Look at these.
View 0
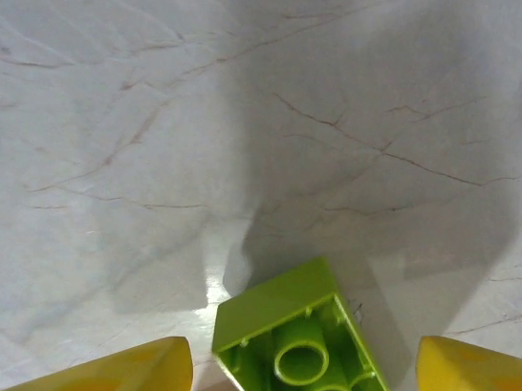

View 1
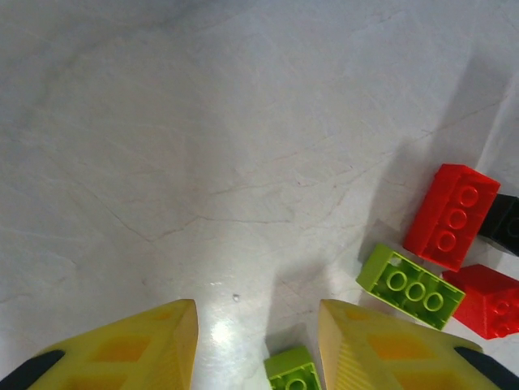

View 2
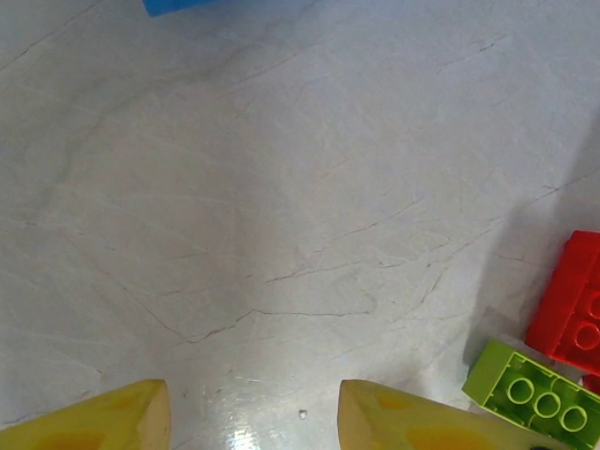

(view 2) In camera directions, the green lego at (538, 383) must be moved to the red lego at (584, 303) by 0.7 inches to the right, 1.6 inches up and 0.3 inches back.
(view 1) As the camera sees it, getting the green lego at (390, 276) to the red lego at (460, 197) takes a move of 1.7 inches to the right, 2.0 inches up and 0.0 inches back.
